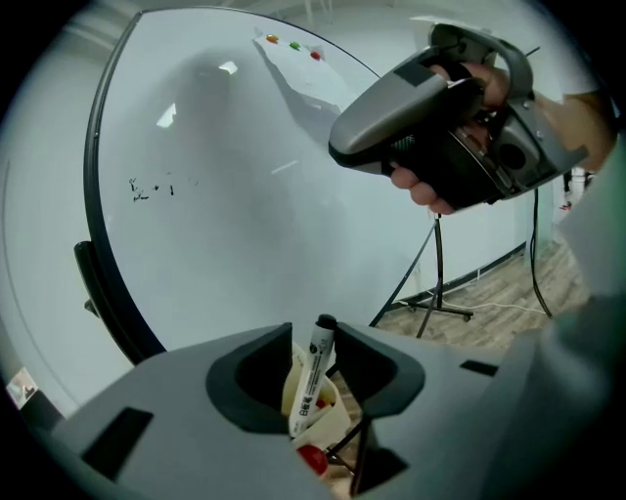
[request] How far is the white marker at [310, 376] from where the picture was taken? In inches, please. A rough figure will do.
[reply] I'd estimate 4 inches.
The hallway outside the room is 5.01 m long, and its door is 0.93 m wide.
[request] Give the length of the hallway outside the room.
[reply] The hallway outside the room is 5.01 m long.
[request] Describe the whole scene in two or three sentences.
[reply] A gripper with dark-padded jaws holds a white marker with a black cap in front of a large whiteboard that has a few black marks and some colored magnets on it. On the right, a person's hand grips a grey and black handheld device. A wood-look floor and some black stand legs are visible in the background.
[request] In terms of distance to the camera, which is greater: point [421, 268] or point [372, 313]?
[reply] Point [421, 268], it's more distant.
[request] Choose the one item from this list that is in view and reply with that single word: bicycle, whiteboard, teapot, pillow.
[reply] Whiteboard
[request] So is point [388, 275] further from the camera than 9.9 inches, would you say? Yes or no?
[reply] yes
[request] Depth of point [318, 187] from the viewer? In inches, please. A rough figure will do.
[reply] 8 inches.
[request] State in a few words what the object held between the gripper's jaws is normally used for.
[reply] Writing or drawing
